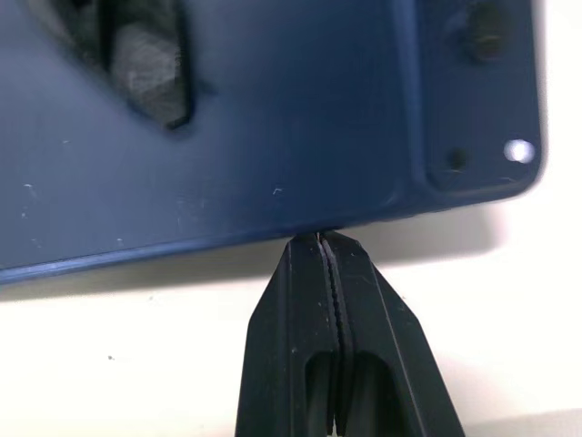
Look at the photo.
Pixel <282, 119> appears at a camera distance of 0.091 metres.
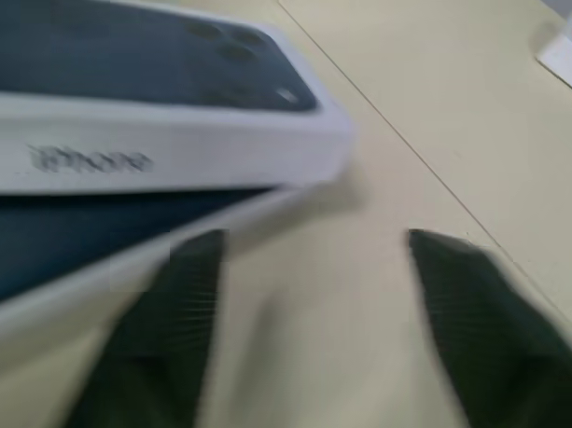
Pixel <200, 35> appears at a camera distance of 0.139 metres.
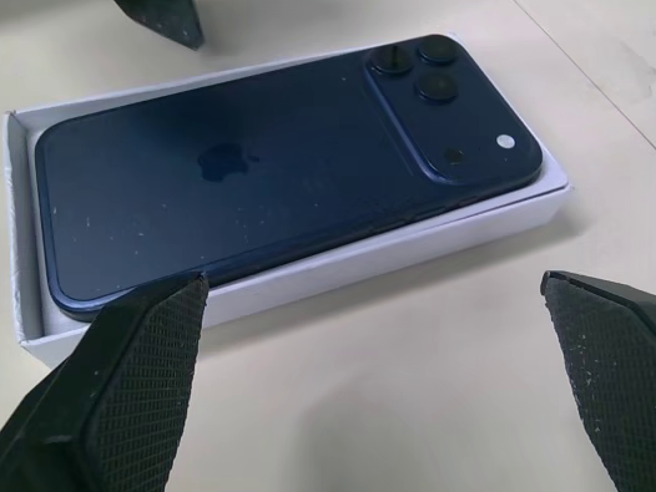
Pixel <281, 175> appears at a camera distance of 0.159 metres.
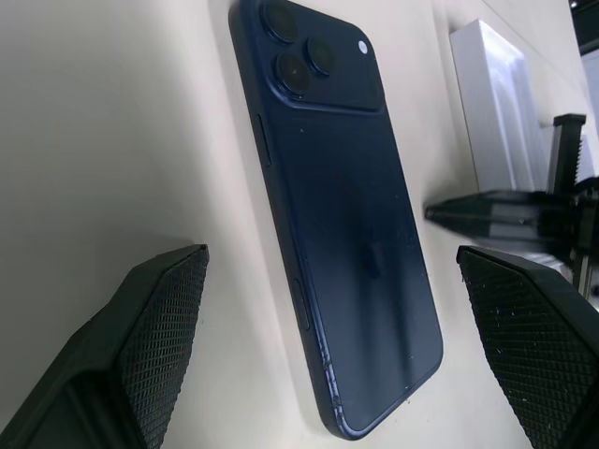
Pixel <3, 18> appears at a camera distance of 0.077 metres.
